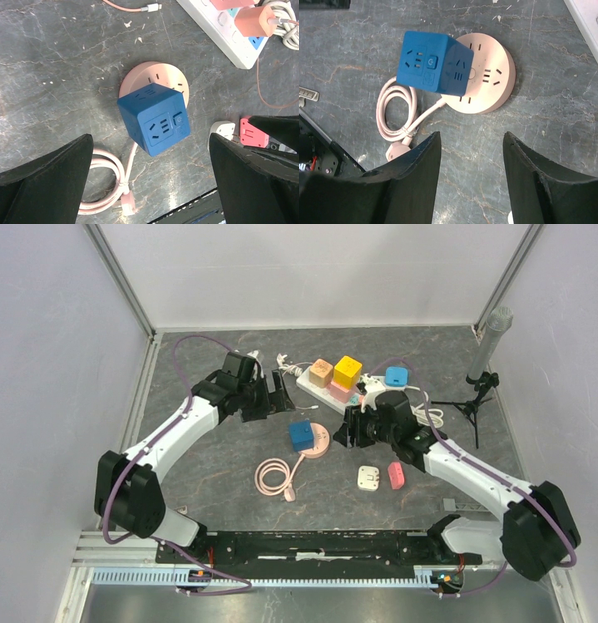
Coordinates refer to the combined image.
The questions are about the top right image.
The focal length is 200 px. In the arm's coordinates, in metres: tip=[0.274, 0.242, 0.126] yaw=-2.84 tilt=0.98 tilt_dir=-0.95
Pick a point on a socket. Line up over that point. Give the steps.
Socket: at (489, 90)
Spot straight below the gripper: (512, 128)
Gap right in the image ≈ -0.020 m
Gap up in the image ≈ 0.045 m
Image right, in the arm's axes = (cos(yaw), sin(yaw)) = (cos(-2.84), sin(-2.84)) = (-0.955, -0.297)
Image up, in the arm's axes = (-sin(yaw), cos(yaw)) = (0.297, -0.955)
Move = gap right × image right + gap up × image up = -0.020 × (-0.955, -0.297) + 0.045 × (0.297, -0.955) = (0.032, -0.037) m
Target = tip + move = (0.274, 0.242) + (0.032, -0.037) = (0.306, 0.205) m
Length of the move = √(0.032² + (-0.037)²) = 0.049 m
Already lined up (within 0.02 m)? 0.049 ≥ 0.02, so no
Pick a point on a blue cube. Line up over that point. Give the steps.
Blue cube: at (434, 63)
Spot straight below the gripper: (512, 128)
Gap right in the image ≈ -0.054 m
Gap up in the image ≈ 0.067 m
Image right, in the arm's axes = (cos(yaw), sin(yaw)) = (cos(-2.84), sin(-2.84)) = (-0.955, -0.297)
Image up, in the arm's axes = (-sin(yaw), cos(yaw)) = (0.297, -0.955)
Move = gap right × image right + gap up × image up = -0.054 × (-0.955, -0.297) + 0.067 × (0.297, -0.955) = (0.071, -0.048) m
Target = tip + move = (0.274, 0.242) + (0.071, -0.048) = (0.345, 0.194) m
Length of the move = √(0.071² + (-0.048)²) = 0.086 m
Already lined up (within 0.02 m)? 0.086 ≥ 0.02, so no
